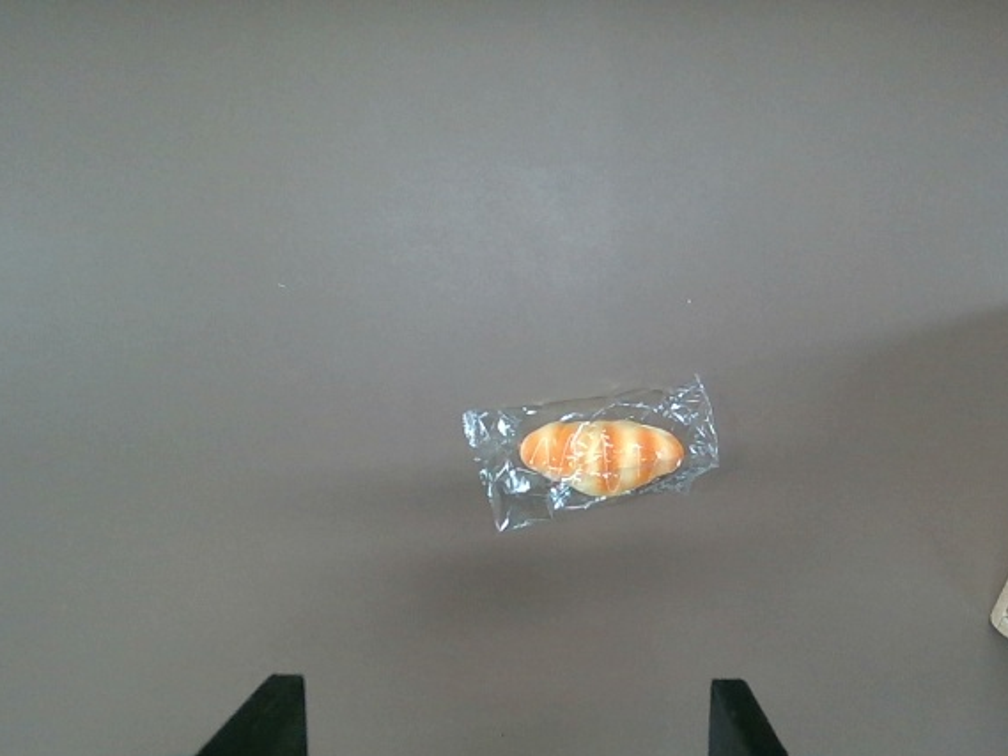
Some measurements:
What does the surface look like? Plain, smooth and grey
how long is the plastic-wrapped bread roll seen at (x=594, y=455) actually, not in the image approximately 131 mm
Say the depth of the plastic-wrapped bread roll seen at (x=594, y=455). approximately 544 mm
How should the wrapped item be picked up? Grip it gently across its middle so it isn't crushed and the clear wrapper doesn't slip.
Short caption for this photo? Wrapped toy-like croissant between gripper fingers
